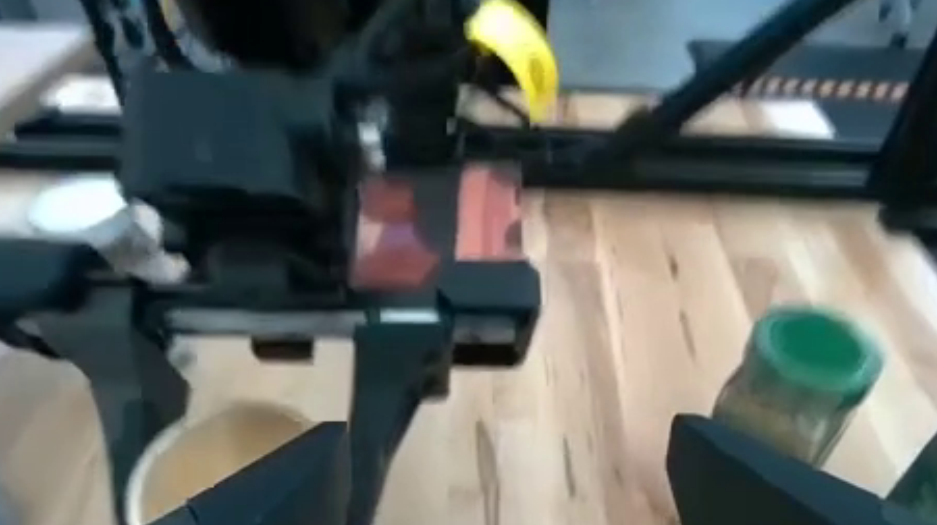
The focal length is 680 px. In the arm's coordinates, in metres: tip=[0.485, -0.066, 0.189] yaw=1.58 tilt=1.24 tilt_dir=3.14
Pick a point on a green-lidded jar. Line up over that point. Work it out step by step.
Green-lidded jar: pixel (805, 378)
Where the gripper would land: below the picture
Offset right in the picture ≈ 0.114 m
Offset up in the picture ≈ 0.098 m
Picture right, in the arm's axes = (cos(yaw), sin(yaw)) = (cos(1.58), sin(1.58)) = (-0.009, 1.000)
Picture up, in the arm's axes = (-sin(yaw), cos(yaw)) = (-1.000, -0.009)
Move = offset right × picture right + offset up × picture up = 0.114 × (-0.009, 1.000) + 0.098 × (-1.000, -0.009) = (-0.099, 0.113) m
Target = tip + move = (0.485, -0.066) + (-0.099, 0.113) = (0.386, 0.047) m
Length of the move = √((-0.099)² + 0.113²) = 0.150 m
Lined up before moving (within 0.02 m)? 0.150 ≥ 0.02, so no
